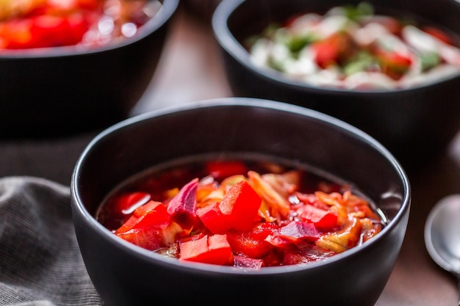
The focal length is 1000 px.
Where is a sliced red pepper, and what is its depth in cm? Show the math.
Position in the image: (207, 250)
Endpoints: (180, 249), (231, 250)
Span in pixels = √((231 - 180)² + (250 - 249)²) = 51 px
Real span ≈ 2.0 cm
Depth = focal length · real span / span in pixels = 1000 · 2.0 / 51 = 39.2 cm
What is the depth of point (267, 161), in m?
0.495
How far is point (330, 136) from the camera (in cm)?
46.6
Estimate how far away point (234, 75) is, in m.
0.539
